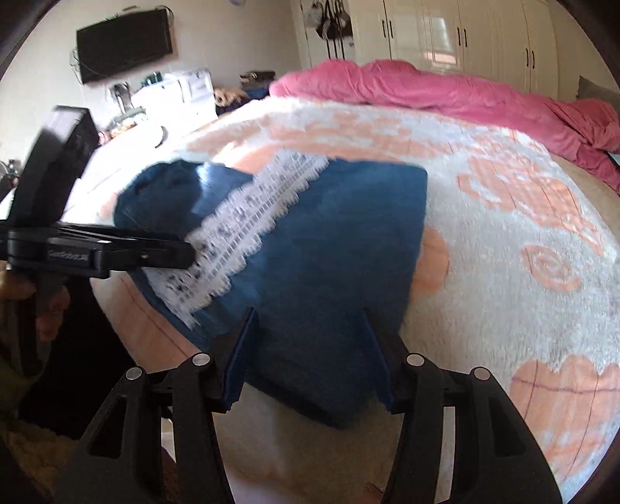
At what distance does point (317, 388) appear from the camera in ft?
0.329

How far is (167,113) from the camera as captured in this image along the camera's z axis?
115.3 centimetres

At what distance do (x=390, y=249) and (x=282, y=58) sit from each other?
334.8 cm

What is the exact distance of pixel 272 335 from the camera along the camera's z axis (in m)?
0.122

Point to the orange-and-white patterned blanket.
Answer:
(523,233)

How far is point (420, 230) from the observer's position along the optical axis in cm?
16.3

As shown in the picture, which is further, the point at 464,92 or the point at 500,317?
the point at 464,92

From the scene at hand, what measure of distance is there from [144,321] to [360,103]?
85.9 centimetres

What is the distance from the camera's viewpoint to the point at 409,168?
0.705 feet

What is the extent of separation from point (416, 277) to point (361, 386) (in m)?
0.083

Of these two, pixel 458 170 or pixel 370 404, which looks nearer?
pixel 370 404

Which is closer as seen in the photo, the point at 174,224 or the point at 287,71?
the point at 174,224

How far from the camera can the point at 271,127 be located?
1.656 ft

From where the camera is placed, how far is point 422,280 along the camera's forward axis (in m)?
0.145

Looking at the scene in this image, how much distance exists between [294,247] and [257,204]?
6.3 cm

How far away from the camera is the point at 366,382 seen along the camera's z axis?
0.100 meters

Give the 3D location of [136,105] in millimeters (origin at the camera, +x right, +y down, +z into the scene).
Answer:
(-1145, -994, 1031)

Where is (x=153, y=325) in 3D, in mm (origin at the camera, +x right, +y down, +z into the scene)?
(-128, 58, 160)
